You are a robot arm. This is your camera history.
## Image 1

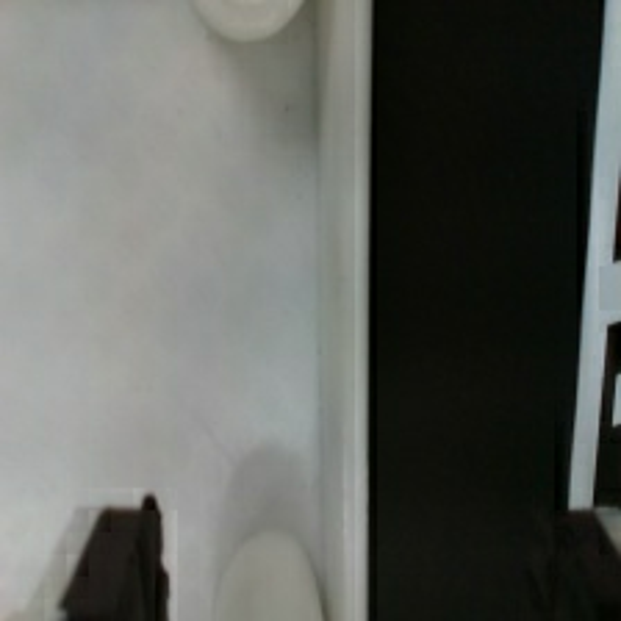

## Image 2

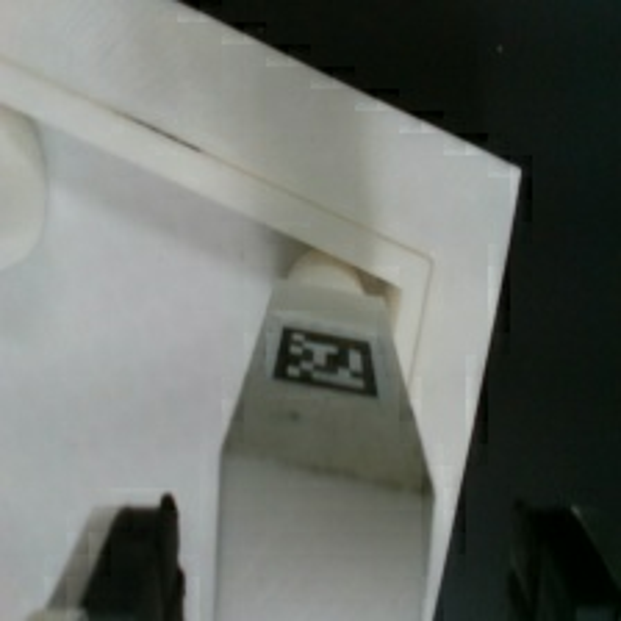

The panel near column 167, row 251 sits 6.0 inches from the camera.
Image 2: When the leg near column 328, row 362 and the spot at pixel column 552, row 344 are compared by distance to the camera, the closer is the leg near column 328, row 362.
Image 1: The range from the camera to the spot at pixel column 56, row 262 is 4.4 inches.
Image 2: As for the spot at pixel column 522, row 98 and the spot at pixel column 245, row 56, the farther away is the spot at pixel column 522, row 98.
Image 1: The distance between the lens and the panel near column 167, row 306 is 4.7 inches.
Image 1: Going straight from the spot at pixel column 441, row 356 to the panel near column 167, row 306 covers 3.3 inches.
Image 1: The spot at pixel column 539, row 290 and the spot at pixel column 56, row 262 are 5.7 inches apart.
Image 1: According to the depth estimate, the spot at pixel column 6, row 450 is 4.5 inches from the camera.
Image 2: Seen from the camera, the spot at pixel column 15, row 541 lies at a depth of 6.6 inches.
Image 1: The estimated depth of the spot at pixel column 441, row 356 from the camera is 5.6 inches.
